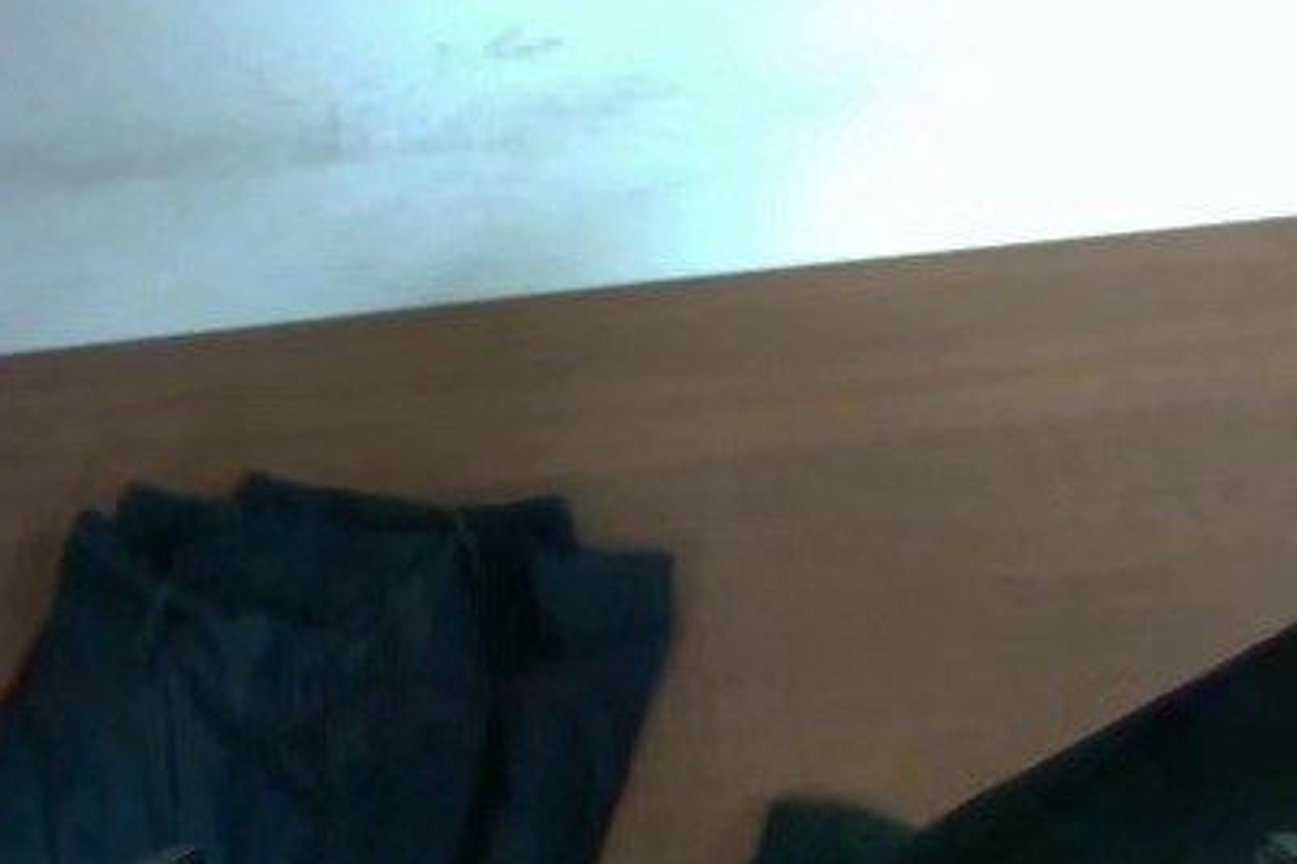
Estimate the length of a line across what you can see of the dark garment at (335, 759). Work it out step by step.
True size ≈ 28.4 cm
Opposite edges: (21, 677), (603, 829)
Apparent size = √((603 − 21)² + (829 − 677)²) = 602 px
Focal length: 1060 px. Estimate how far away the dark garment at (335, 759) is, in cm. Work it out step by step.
Distance = focal length × true size / apparent size = 1060 × 28.4 / 602 = 50.0 cm
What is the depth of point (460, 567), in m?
0.48
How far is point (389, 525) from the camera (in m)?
0.53
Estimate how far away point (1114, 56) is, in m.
0.59
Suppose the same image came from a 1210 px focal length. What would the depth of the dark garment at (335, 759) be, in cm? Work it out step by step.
Distance = focal length × true size / apparent size = 1210 × 28.4 / 602 = 57.1 cm
